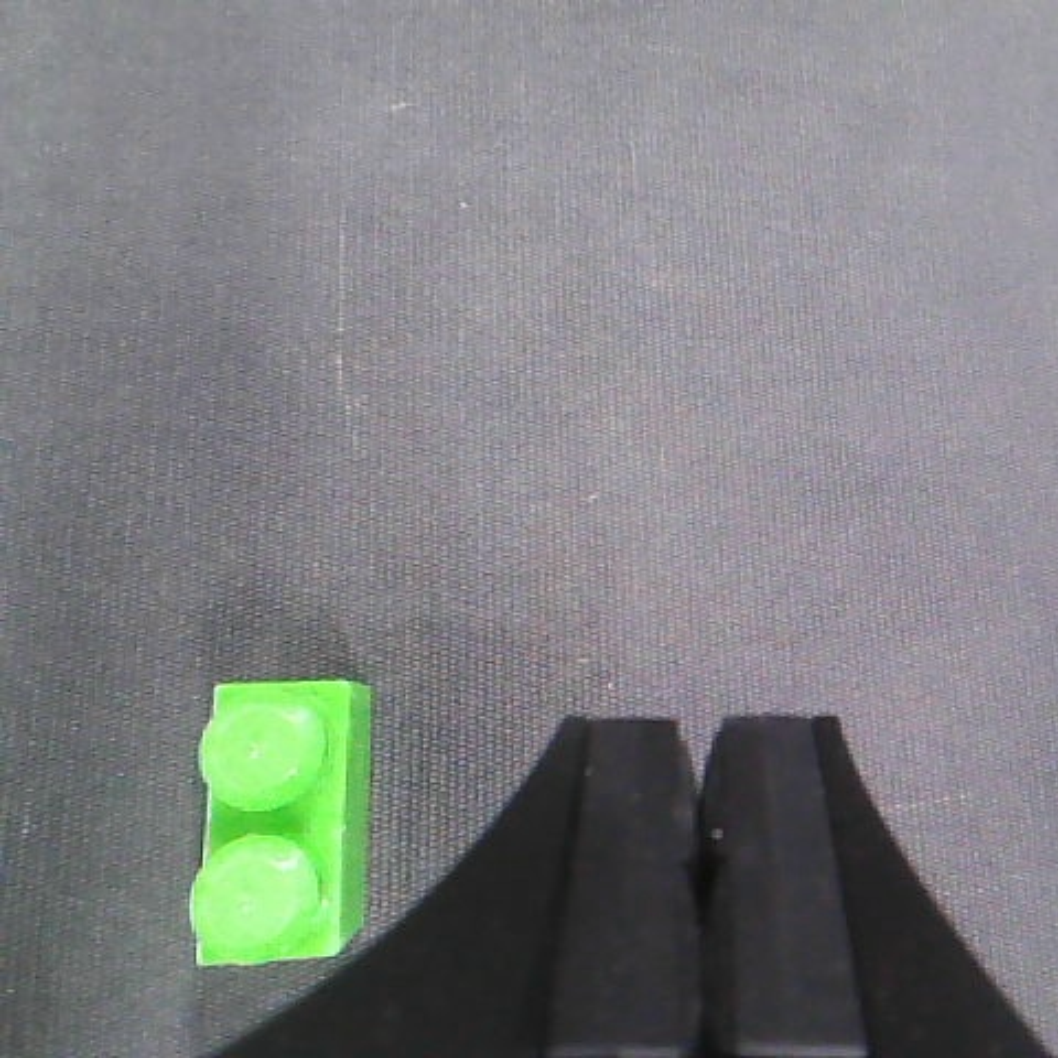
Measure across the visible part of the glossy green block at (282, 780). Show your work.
Physical size ≈ 6.0 cm
Endpoints: (275, 960), (286, 683)
Size in pixels = sqrt((286 - 275)^2 + (960 - 683)^2) = 277 px
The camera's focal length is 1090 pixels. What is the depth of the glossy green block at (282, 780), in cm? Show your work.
Distance = focal length * physical size / size in pixels = 1090 * 6.0 / 277 = 23.6 cm
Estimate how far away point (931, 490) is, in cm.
32.8
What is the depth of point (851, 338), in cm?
33.7
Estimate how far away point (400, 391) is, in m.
0.31
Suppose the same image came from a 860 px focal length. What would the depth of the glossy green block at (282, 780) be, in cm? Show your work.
Distance = focal length * physical size / size in pixels = 860 * 6.0 / 277 = 18.6 cm
